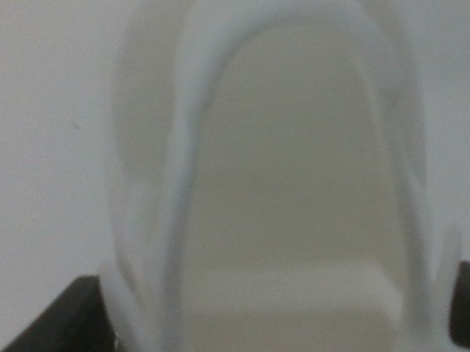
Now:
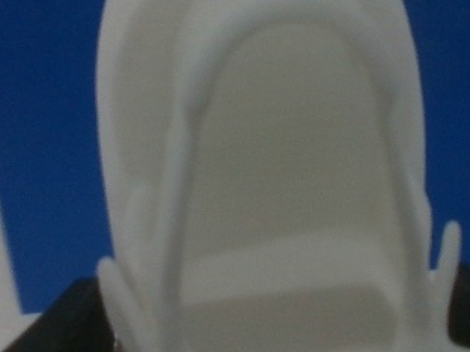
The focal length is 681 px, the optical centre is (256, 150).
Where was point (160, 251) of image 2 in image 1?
moved
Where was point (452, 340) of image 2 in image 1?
on the gripper
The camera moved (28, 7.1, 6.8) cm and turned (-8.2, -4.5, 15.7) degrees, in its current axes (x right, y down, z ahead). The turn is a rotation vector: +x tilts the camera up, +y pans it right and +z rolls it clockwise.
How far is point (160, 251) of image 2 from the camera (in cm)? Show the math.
Match in image 1: it moved, so can't triangulate
Estimated depth ≈ 18.7 cm
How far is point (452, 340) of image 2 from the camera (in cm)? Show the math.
Match in image 1: it moves with the camera, so can't triangulate
Estimated depth ≈ 10.9 cm
